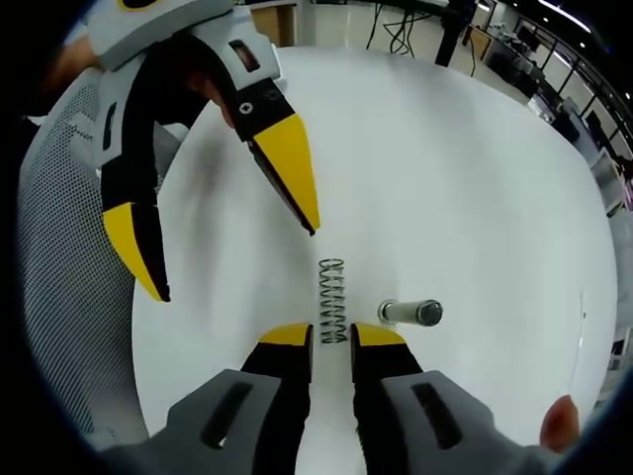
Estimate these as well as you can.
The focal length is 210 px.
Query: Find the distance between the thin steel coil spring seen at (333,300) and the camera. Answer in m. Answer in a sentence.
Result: The depth of the thin steel coil spring seen at (333,300) is 0.127 m.
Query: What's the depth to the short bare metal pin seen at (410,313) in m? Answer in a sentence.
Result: From the viewpoint of this photo, the short bare metal pin seen at (410,313) is 0.081 m away.
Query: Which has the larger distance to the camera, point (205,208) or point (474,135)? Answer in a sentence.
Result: Of point (205,208) and point (474,135), the more distant from the viewpoint is point (474,135).
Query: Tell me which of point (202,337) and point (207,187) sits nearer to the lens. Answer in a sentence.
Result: When point (202,337) and point (207,187) are compared by distance to the camera, the closer is point (202,337).
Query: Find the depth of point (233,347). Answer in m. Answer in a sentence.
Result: Point (233,347) appears at a camera distance of 0.114 m.
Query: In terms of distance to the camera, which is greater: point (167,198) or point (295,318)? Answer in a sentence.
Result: Of point (167,198) and point (295,318), the one sitting further away is point (167,198).
